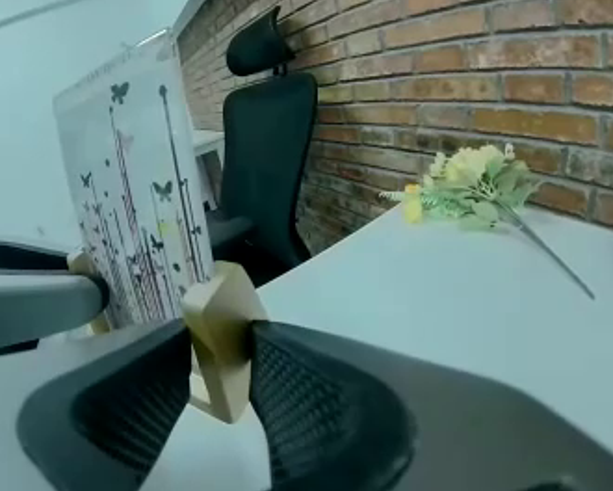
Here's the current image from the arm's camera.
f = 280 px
The depth of the panel at 129,205 is 89 millimetres.
Of the surface at 47,330 and the surface at 233,56, the more distant from the viewpoint is the surface at 233,56.
The depth at the surface at 320,214 is 1122 millimetres.
